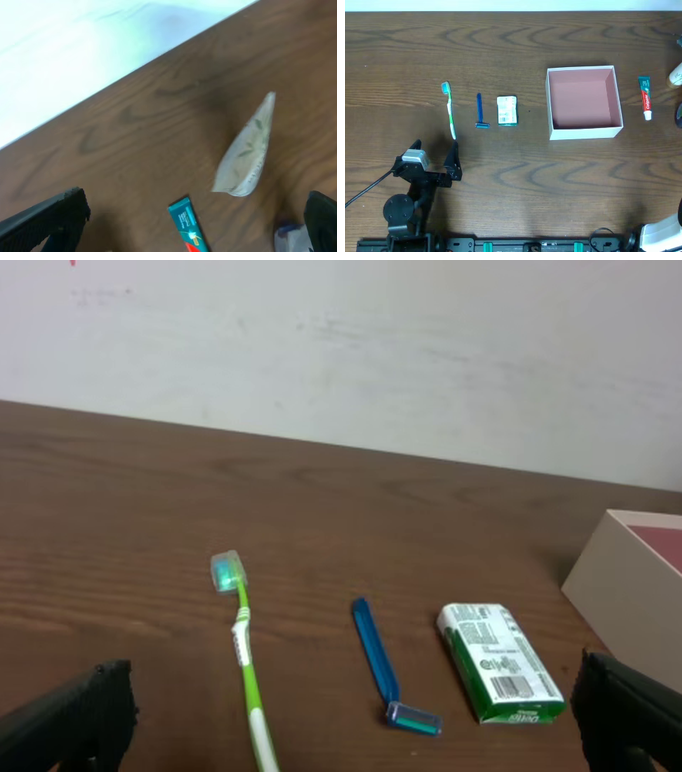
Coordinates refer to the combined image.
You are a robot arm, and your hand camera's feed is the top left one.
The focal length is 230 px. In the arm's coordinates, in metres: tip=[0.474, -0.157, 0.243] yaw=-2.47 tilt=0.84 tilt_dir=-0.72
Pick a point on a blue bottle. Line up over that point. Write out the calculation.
Blue bottle: pixel (292, 240)
Spot straight below the gripper: (227, 216)
Error right in the picture: about 0.066 m
Error up in the picture: about -0.022 m
Picture right, in the arm's axes = (cos(yaw), sin(yaw)) = (cos(-2.47), sin(-2.47)) = (-0.783, -0.622)
Picture up, in the arm's axes = (-sin(yaw), cos(yaw)) = (0.622, -0.783)
Move = error right * picture right + error up * picture up = 0.066 * (-0.783, -0.622) + (-0.022) * (0.622, -0.783) = (-0.065, -0.024) m
New position = tip + move = (0.474, -0.157) + (-0.065, -0.024) = (0.409, -0.181) m
Distance to move = sqrt((-0.065)^2 + (-0.024)^2) = 0.069 m
Already lined up (within 0.02 m)? 0.069 >= 0.02, so no
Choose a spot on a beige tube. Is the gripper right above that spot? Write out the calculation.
Beige tube: pixel (248, 154)
Spot straight below the gripper: (227, 216)
Error right in the picture: about 0.028 m
Error up in the picture: about 0.040 m
Picture right, in the arm's axes = (cos(yaw), sin(yaw)) = (cos(-2.47), sin(-2.47)) = (-0.783, -0.622)
Picture up, in the arm's axes = (-sin(yaw), cos(yaw)) = (0.622, -0.783)
Move = error right * picture right + error up * picture up = 0.028 * (-0.783, -0.622) + 0.040 * (0.622, -0.783) = (0.003, -0.049) m
New position = tip + move = (0.474, -0.157) + (0.003, -0.049) = (0.477, -0.206) m
Distance to move = sqrt(0.003^2 + (-0.049)^2) = 0.049 m
Lined up (within 0.02 m)? 0.049 >= 0.02, so no
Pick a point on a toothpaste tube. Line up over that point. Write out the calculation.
Toothpaste tube: pixel (189, 225)
Spot straight below the gripper: (227, 216)
Error right in the picture: about -0.052 m
Error up in the picture: about -0.012 m
Picture right, in the arm's axes = (cos(yaw), sin(yaw)) = (cos(-2.47), sin(-2.47)) = (-0.783, -0.622)
Picture up, in the arm's axes = (-sin(yaw), cos(yaw)) = (0.622, -0.783)
Move = error right * picture right + error up * picture up = -0.052 * (-0.783, -0.622) + (-0.012) * (0.622, -0.783) = (0.033, 0.042) m
New position = tip + move = (0.474, -0.157) + (0.033, 0.042) = (0.507, -0.115) m
Distance to move = sqrt(0.033^2 + 0.042^2) = 0.053 m
Already lined up (within 0.02 m)? 0.053 >= 0.02, so no
